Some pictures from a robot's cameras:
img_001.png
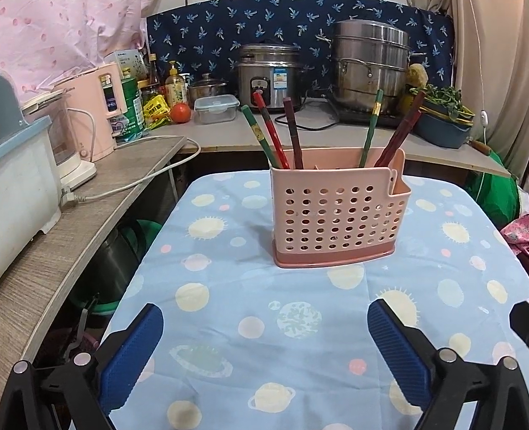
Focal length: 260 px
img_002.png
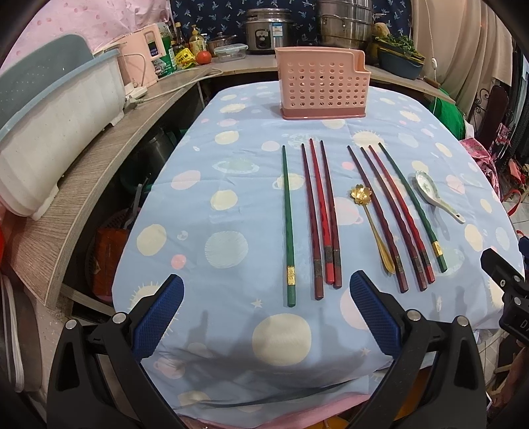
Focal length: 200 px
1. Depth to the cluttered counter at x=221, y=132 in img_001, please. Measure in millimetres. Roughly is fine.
720 mm
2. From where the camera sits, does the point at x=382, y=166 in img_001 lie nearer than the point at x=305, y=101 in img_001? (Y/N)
Y
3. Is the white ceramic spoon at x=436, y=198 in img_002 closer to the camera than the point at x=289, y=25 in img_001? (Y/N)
Y
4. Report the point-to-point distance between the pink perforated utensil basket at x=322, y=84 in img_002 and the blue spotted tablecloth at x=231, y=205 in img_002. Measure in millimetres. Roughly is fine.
281 mm
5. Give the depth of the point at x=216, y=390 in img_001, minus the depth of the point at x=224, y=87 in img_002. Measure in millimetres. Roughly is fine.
-468 mm
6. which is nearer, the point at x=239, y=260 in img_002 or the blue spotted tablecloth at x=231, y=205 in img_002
The point at x=239, y=260 in img_002
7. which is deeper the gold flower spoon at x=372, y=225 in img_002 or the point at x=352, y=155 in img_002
The point at x=352, y=155 in img_002
